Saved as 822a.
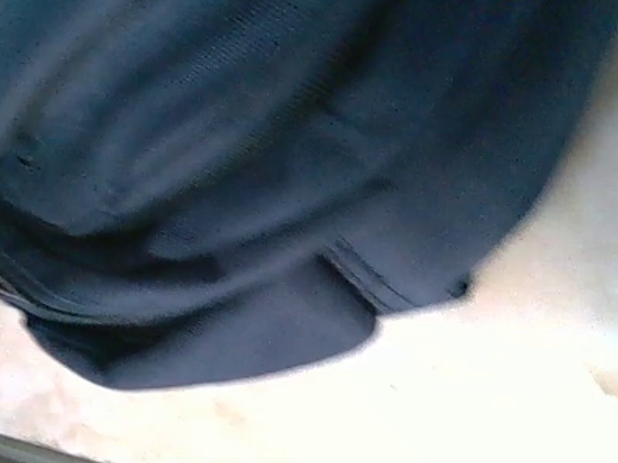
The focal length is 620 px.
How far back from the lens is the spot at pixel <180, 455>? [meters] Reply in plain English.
Approximately 0.285 metres.
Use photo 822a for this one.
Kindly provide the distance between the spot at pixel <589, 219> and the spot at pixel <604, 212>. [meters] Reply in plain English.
My estimate is 0.004 metres.
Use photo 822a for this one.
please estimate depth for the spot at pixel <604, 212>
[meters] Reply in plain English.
Roughly 0.179 metres.
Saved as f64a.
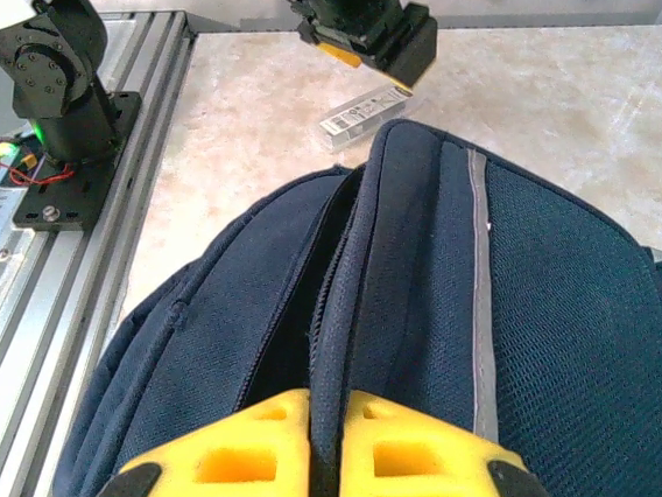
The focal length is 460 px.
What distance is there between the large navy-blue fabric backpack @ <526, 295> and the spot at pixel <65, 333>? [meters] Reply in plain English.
About 0.315 metres, straight-line.
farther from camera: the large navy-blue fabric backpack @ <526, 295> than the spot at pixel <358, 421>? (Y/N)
Y
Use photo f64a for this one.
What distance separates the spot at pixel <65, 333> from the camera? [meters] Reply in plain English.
The depth is 0.329 metres.
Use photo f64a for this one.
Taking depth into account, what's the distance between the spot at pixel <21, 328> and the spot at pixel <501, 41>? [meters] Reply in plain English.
approx 0.620 metres
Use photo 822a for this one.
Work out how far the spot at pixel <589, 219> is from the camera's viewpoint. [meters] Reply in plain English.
Close to 0.181 metres.
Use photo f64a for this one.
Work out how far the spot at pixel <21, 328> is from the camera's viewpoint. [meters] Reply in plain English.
Roughly 0.330 metres from the viewpoint.
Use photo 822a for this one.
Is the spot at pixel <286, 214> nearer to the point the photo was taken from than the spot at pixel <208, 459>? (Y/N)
Y
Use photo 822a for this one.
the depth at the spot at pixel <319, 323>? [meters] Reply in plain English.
Looks like 0.173 metres.
